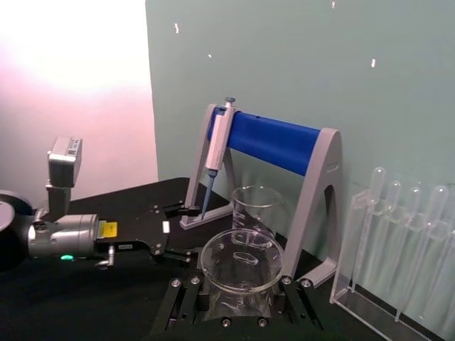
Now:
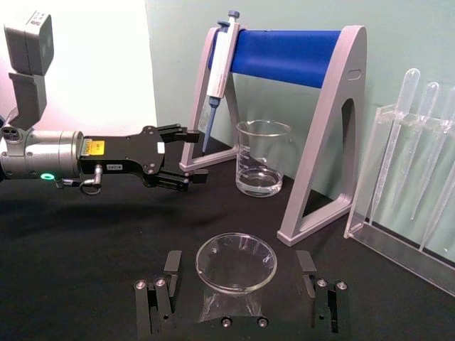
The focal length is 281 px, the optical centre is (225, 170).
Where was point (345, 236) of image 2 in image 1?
[331, 302]
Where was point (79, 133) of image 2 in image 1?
[96, 216]
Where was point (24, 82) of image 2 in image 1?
[57, 192]
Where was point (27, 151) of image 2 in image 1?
[51, 238]
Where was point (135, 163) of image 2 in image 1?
[143, 243]
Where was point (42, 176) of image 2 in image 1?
[62, 257]
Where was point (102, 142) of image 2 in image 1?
[115, 223]
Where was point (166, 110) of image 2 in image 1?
[166, 159]
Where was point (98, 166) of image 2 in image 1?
[111, 247]
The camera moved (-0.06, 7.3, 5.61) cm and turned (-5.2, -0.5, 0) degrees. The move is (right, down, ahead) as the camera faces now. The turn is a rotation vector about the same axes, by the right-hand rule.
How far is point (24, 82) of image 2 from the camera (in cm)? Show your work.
Same point in image 1: (57, 192)
Lens distortion: small
Corrected for the turn = (57, 192) rotated by (5.2, 0.5, 0) degrees = (61, 166)
Disparity in y = 166 - 82 = 84 px
Pixels from centre = 166 - 170 = -4 px
Depth = (focal length * move down - pixels from centre * move ahead) / disparity = (281 * 7.3 - (-4) * 5.61) / 84 = (2051.3 - (-22.44)) / 84 = 2073.74 / 84 = 24.7 cm
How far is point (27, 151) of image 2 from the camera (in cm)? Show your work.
Same point in image 1: (51, 238)
Lens distortion: small
Corrected for the turn = (51, 238) rotated by (5.2, 0.5, 0) degrees = (57, 211)
Disparity in y = 211 - 151 = 60 px
Pixels from centre = 211 - 170 = 41 px
Depth = (focal length * move down - pixels from centre * move ahead) / disparity = (281 * 7.3 - 41 * 5.61) / 60 = (2051.3 - 230.01) / 60 = 1821.29 / 60 = 30.4 cm
